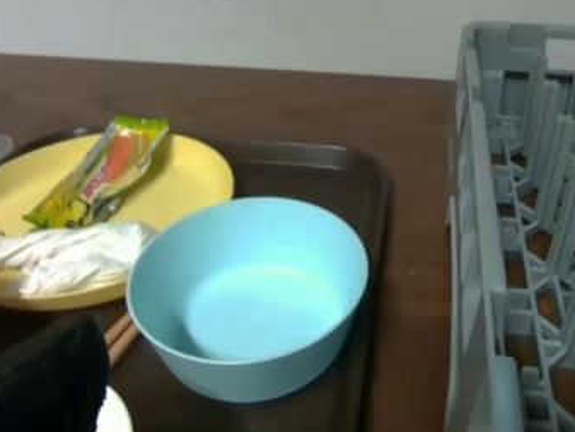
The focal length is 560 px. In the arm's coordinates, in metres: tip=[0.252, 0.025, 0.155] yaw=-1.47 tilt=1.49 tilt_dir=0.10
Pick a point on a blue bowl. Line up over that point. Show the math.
Blue bowl: at (249, 299)
Going straight down, the gripper lands: below the picture
Offset right in the picture ~ -0.069 m
Offset up in the picture ~ 0.172 m
Picture right, in the arm's axes = (cos(yaw), sin(yaw)) = (cos(-1.47), sin(-1.47)) = (0.101, -0.995)
Picture up, in the arm's axes = (-sin(yaw), cos(yaw)) = (0.995, 0.101)
Move = offset right * picture right + offset up * picture up = -0.069 * (0.101, -0.995) + 0.172 * (0.995, 0.101) = (0.164, 0.086) m
New position = tip + move = (0.252, 0.025) + (0.164, 0.086) = (0.416, 0.111) m
Length of the move = sqrt(0.164**2 + 0.086**2) = 0.185 m
Lined up already (within 0.02 m)? 0.185 >= 0.02, so no
